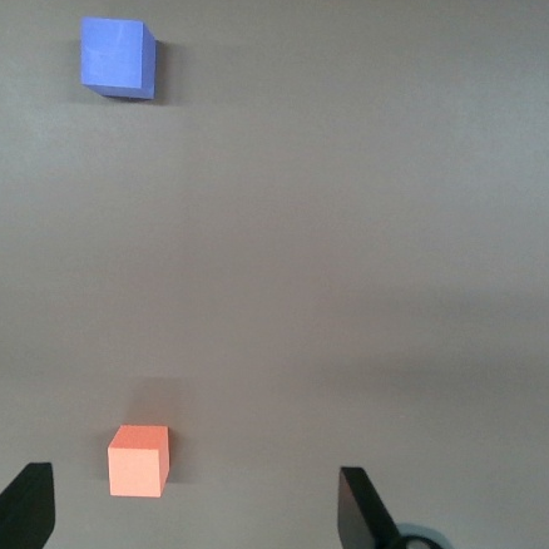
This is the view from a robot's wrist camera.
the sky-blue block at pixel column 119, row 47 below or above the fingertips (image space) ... above
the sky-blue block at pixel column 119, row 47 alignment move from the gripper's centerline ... left: 0.093 m and up: 0.263 m
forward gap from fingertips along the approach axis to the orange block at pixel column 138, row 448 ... 0.387 m
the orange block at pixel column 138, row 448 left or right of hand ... left
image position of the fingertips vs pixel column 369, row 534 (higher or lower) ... higher
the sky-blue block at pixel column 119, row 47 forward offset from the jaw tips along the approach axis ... 0.326 m
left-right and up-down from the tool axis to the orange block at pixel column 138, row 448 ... left: 0.096 m and down: 0.160 m
